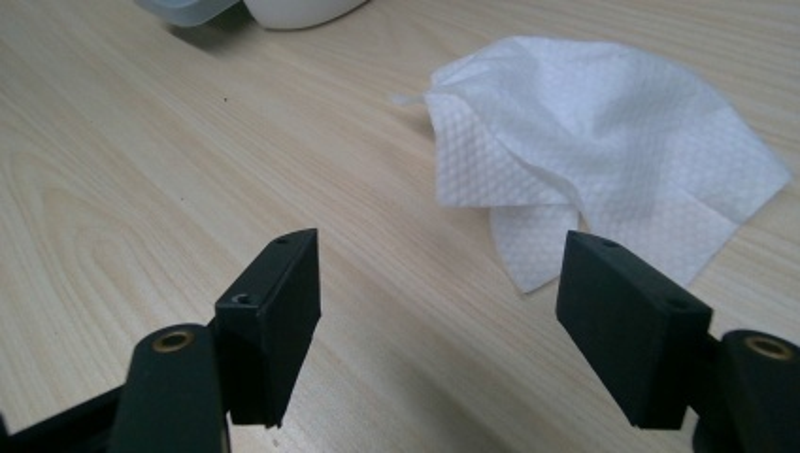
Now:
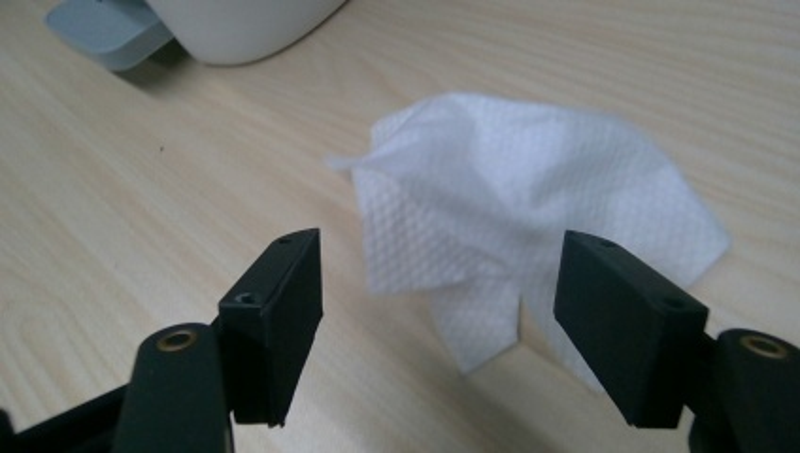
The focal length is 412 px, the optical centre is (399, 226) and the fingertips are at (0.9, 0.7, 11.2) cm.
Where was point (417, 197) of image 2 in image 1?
[487, 119]
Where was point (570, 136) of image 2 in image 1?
[632, 72]
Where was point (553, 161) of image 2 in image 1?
[615, 94]
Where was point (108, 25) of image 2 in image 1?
out of view
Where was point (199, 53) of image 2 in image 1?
[262, 17]
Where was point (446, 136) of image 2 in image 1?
[512, 69]
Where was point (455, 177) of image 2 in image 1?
[523, 103]
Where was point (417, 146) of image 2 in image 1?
[488, 73]
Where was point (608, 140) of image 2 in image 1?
[668, 79]
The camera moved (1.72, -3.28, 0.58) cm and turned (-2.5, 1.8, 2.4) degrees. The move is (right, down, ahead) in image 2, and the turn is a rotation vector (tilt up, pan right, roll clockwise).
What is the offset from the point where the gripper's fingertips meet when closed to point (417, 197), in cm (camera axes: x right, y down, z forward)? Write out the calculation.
Match in image 1: (487, 119)
Lens distortion: small
Corrected for the turn = (487, 119) rotated by (2.5, -1.8, -2.4) degrees = (470, 97)
Shift in y = 97 - 197 = -100 px
Pixels from centre = 97 - 226 = -129 px
Depth = (focal length × move down - pixels from centre × move ahead) / shift = (412 × (-3.28) - (-129) × 0.58) / (-100) = (-1351.36 - (-74.82)) / (-100) = -1276.54 / (-100) = 12.8 cm
Right of the camera = (x - centre x) × depth / focal length = (417 - 399) × 12.8 / 412 = 0.6 cm
Down from the camera = (y - centre y) × depth / focal length = (197 - 226) × 12.8 / 412 = -0.9 cm
Offset = (right, down, depth) - fingertips = (0.6, -0.9, 12.8) - (0.9, 0.7, 11.2) = (-0.3, -1.6, 1.6) cm
Would closing now pinch that exact spot? no
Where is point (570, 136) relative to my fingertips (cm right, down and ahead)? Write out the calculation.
Match in image 1: (632, 72)
Lens distortion: small
Corrected for the turn = (632, 72) rotated by (2.5, -1.8, -2.4) degrees = (612, 45)
Shift in y = 45 - 136 = -91 px
Pixels from centre = 45 - 226 = -181 px
Depth = (focal length × move down - pixels from centre × move ahead) / shift = (412 × (-3.28) - (-181) × 0.58) / (-91) = (-1351.36 - (-104.98)) / (-91) = -1246.38 / (-91) = 13.7 cm
Right of the camera = (x - centre x) × depth / focal length = (570 - 399) × 13.7 / 412 = 5.7 cm
Down from the camera = (y - centre y) × depth / focal length = (136 - 226) × 13.7 / 412 = -3.0 cm
Offset = (right, down, depth) - fingertips = (5.7, -3.0, 13.7) - (0.9, 0.7, 11.2) = (4.8, -3.7, 2.5) cm
Would closing now pinch that exact spot? no
